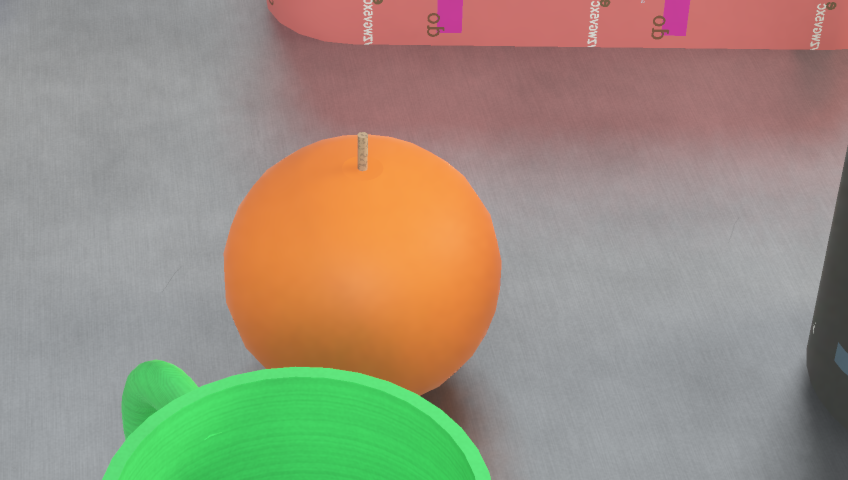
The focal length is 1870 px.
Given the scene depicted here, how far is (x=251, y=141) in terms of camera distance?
58.4 centimetres

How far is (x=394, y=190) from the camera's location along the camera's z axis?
459 millimetres

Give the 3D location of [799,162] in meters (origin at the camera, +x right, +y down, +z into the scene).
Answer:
(0.117, -0.024, 0.582)

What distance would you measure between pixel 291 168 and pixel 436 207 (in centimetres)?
3.9

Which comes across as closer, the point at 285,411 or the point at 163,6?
the point at 285,411

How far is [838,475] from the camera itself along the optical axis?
47.7 cm

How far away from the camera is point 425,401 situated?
0.379 metres

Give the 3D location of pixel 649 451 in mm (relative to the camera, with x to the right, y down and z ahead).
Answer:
(58, 55, 482)

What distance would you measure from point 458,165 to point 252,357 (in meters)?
0.106

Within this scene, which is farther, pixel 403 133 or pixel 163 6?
pixel 163 6

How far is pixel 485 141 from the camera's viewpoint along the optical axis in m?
0.587

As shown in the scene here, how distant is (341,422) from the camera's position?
1.283 feet

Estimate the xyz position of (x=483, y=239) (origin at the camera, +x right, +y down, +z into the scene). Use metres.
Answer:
(0.015, 0.000, 0.469)

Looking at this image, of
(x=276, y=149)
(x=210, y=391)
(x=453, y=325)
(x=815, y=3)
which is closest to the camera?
(x=210, y=391)

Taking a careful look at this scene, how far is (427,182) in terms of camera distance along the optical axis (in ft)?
1.524

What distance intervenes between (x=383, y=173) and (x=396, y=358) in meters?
0.046

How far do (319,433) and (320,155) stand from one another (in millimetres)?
99

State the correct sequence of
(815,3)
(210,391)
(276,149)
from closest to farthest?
(210,391) → (276,149) → (815,3)

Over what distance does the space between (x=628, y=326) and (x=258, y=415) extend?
16.0cm

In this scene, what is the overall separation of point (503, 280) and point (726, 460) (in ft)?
0.293

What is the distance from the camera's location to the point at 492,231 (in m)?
0.476

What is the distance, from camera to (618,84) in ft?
2.012
